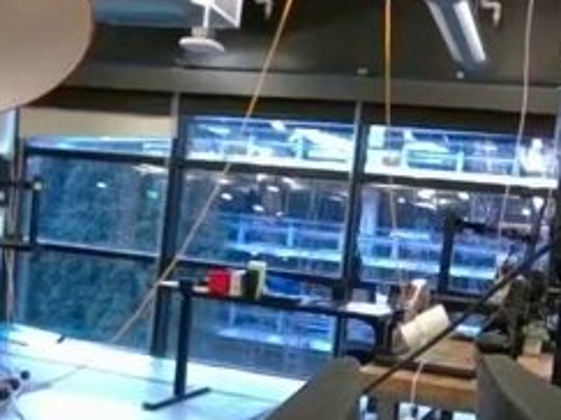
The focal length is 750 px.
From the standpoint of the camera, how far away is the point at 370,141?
5.057 m

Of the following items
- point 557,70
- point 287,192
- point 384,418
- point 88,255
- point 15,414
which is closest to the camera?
point 384,418

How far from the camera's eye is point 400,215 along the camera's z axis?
16.129 feet

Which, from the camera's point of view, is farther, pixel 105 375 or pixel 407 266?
pixel 105 375

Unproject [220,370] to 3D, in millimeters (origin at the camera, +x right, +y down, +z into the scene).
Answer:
(-394, 1091, 5077)

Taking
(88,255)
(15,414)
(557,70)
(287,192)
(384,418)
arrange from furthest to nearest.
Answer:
(88,255) > (287,192) > (557,70) > (15,414) > (384,418)

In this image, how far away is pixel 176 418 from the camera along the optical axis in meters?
4.429

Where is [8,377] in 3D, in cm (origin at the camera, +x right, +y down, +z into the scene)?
(-162.2, 101.4, 461.5)

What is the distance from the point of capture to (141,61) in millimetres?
5639

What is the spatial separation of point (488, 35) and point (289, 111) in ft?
4.694

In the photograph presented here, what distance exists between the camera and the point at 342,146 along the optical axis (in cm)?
511.5

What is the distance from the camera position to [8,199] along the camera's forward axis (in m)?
4.701

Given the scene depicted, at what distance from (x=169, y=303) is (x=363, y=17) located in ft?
7.823

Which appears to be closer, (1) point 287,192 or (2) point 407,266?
(2) point 407,266

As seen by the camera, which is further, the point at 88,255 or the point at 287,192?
the point at 88,255

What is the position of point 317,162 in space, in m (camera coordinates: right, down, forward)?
(0.267, -0.316, 5.153)

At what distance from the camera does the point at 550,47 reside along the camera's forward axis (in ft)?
15.617

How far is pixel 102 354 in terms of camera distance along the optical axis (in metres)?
5.353

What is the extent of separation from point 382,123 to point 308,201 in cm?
72.7

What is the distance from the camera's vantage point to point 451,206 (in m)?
4.792

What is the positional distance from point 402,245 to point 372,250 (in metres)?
0.203

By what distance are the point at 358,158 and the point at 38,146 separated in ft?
7.937

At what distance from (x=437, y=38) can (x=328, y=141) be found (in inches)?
39.41
